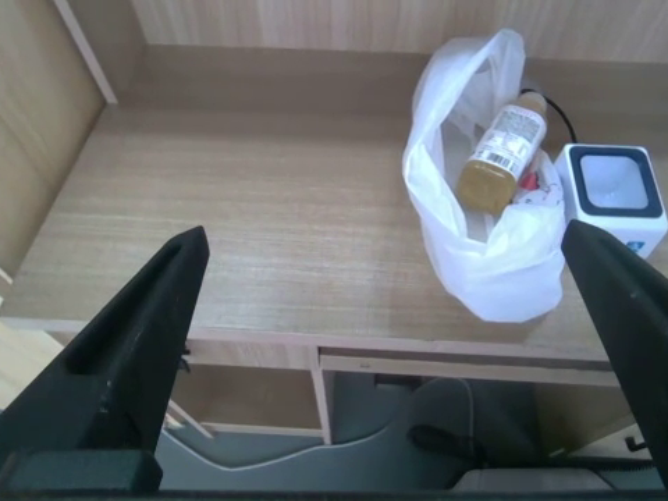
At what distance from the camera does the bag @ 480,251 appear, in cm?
Somewhere near 31.2 centimeters.
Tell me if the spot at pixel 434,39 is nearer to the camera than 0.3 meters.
no
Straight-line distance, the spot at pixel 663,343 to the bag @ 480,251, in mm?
Roughly 228 millimeters.
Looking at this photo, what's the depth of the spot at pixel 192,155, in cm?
Depth: 50.8 centimeters.
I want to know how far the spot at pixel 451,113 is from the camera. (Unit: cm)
It's 53.7 centimeters away.
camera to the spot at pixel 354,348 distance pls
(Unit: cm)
44.1 centimeters or so.
